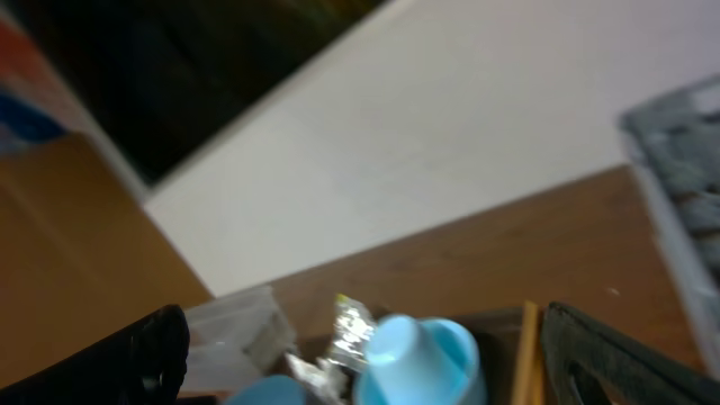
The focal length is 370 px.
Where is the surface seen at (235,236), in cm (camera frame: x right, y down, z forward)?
(-31.4, 9.3, 94.8)

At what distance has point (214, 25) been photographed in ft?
2.56

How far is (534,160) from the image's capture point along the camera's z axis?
564 mm

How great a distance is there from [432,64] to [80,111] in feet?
3.32

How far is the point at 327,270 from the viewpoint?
31.05 inches

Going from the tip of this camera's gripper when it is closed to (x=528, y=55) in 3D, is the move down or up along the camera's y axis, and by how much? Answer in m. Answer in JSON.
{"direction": "up", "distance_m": 0.238}

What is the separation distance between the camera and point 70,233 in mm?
908

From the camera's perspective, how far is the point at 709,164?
390 mm

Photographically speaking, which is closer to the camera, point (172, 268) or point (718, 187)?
point (718, 187)

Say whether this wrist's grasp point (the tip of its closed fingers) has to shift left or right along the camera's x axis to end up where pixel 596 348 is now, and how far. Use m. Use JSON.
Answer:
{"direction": "right", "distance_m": 0.050}

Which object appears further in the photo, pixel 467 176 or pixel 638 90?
pixel 467 176

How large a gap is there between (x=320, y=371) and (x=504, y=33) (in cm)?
51.5

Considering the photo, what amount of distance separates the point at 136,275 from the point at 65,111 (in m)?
0.49

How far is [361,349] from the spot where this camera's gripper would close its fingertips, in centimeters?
37.6

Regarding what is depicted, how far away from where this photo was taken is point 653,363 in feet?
0.20

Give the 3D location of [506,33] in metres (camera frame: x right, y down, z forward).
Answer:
(0.209, -0.233, 0.504)

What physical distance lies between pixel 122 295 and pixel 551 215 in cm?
101.1

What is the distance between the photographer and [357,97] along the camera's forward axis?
0.64 meters

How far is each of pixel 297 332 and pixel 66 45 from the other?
103.4 cm

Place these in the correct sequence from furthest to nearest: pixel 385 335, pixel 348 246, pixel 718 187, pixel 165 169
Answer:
pixel 165 169, pixel 348 246, pixel 718 187, pixel 385 335

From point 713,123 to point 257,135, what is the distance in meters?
0.71

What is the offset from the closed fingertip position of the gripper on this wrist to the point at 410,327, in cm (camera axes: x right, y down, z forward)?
(4.6, 7.5, 22.0)

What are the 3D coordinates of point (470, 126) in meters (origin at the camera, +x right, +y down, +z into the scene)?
(0.182, -0.118, 0.581)

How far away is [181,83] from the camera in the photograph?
890mm

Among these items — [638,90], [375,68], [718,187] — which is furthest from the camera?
[375,68]

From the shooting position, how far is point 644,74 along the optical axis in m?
0.46

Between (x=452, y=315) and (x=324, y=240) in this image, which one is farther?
(x=324, y=240)
